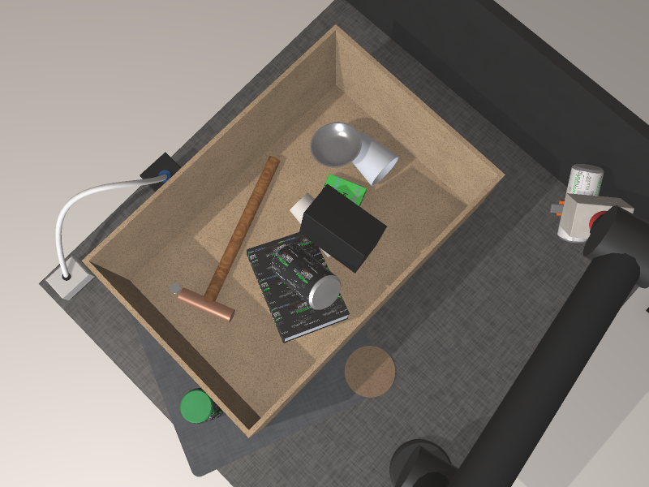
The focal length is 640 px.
Q1. Compare the depth of the can at (306, 276) and the coaster at (370, 371). Which is farther? Reply in plain English.
A1. That's the coaster.

Q2. How far is the hammer at (231, 251) from where the picture was taken? No need to be exact. Reply in plain English.
A2. 1.3 metres or so.

Q3. Is the separation between the cup at (374, 160) and the camera under 0.6 metres? (Y/N)
A3. N

Q4. Could you check if the point at (303, 148) is closer to the camera than 0.6 metres? (Y/N)
A4. N

Q5. Is the point at (565, 260) in excess of 0.7 metres from the lens? (Y/N)
A5. Y

